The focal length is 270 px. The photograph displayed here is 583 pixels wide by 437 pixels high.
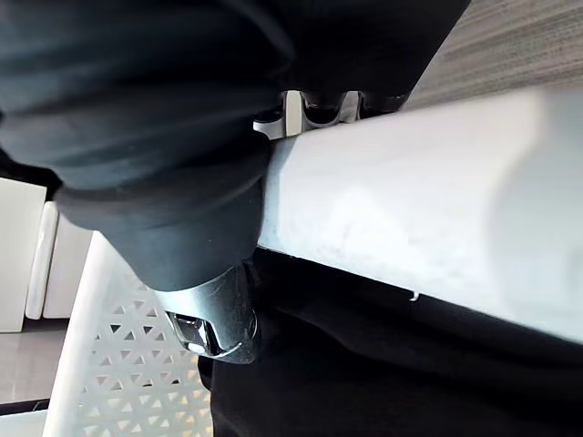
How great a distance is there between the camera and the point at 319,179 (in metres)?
0.06

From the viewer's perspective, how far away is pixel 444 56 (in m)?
0.64

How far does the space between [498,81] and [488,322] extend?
26.20 inches

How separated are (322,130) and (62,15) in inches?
1.92

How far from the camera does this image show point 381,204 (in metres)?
0.06

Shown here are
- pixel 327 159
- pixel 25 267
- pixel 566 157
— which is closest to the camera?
pixel 566 157

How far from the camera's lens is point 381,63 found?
0.07 metres

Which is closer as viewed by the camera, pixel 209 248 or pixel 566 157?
pixel 566 157

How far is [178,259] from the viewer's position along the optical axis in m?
0.06

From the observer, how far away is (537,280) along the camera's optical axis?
0.04 m

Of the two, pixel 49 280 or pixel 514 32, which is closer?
pixel 49 280

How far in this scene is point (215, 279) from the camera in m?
0.07

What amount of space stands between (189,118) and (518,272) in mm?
59

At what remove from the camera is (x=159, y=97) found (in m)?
0.04

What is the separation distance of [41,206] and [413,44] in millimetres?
478

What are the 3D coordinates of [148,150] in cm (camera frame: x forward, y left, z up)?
(4.7, 2.3, 1.3)

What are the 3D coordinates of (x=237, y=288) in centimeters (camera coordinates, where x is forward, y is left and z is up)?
(7.5, 1.3, -1.7)

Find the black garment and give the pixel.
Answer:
(365, 372)
